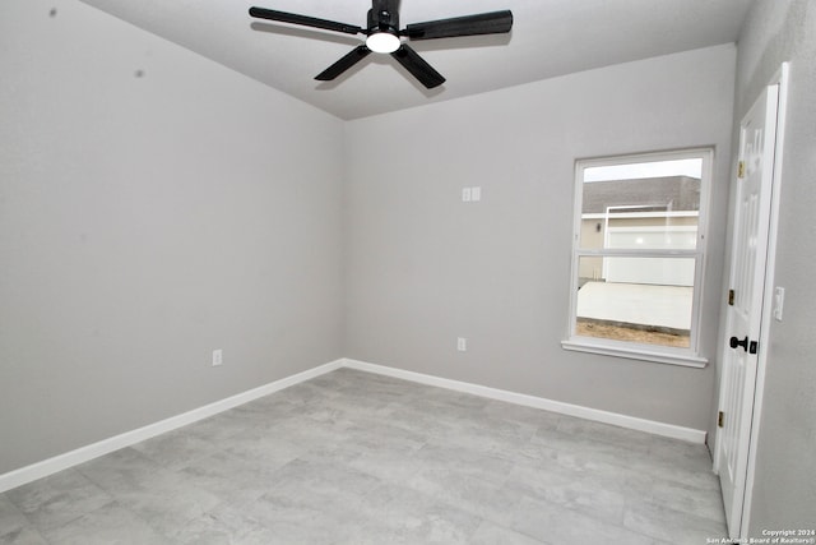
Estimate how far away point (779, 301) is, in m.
1.42
